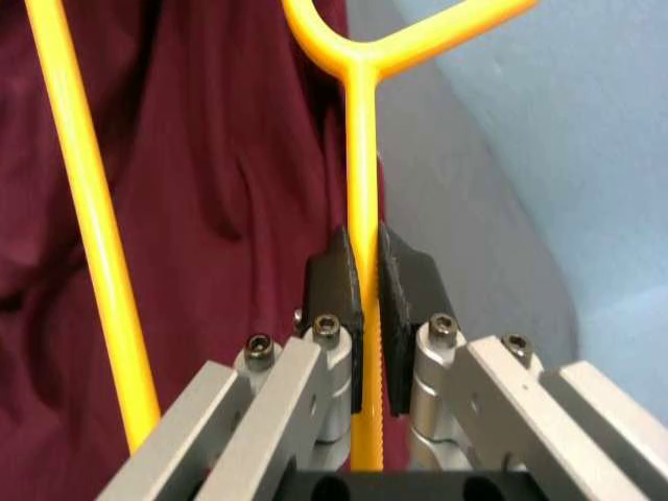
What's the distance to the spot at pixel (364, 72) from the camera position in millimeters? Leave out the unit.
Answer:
126
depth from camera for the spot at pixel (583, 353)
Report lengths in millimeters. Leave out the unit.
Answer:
512
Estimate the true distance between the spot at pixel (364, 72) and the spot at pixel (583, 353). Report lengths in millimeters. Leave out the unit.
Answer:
562
